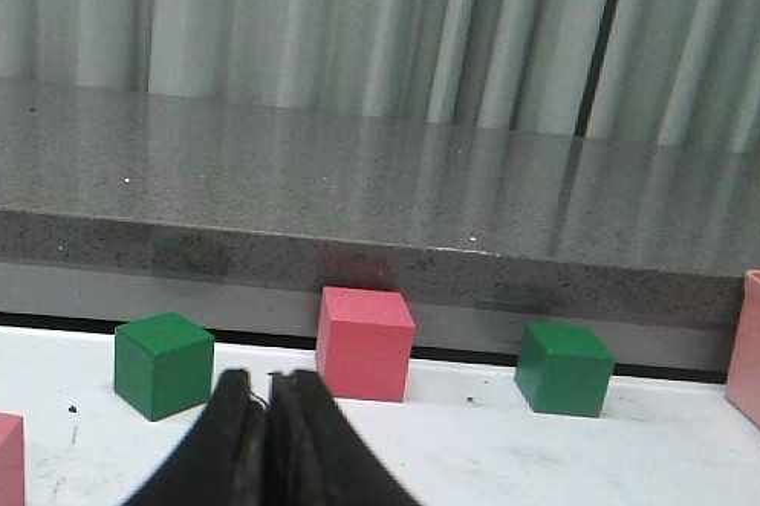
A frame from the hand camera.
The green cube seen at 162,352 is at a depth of 46 cm.
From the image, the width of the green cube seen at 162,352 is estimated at 6 cm.
